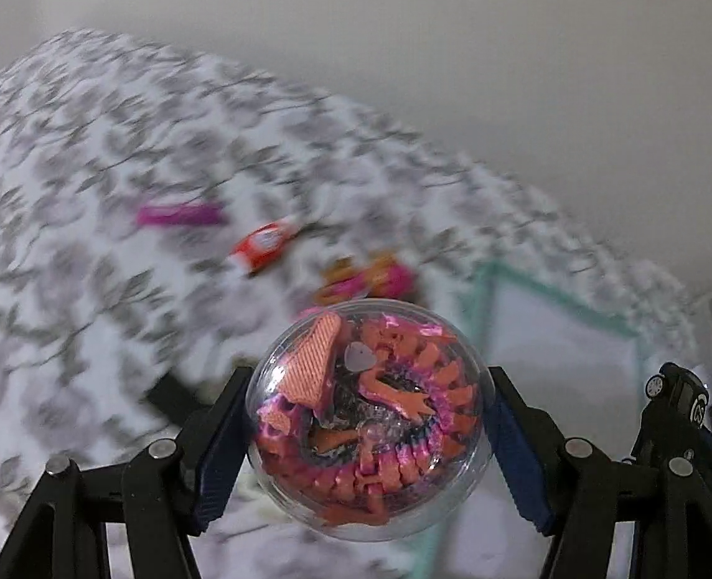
Pixel 620,359 is at a depth of 14.6 inches.
Pixel 409,16 is at a depth of 15.3 inches.
Pixel 334,93 is at a depth of 19.2 inches.
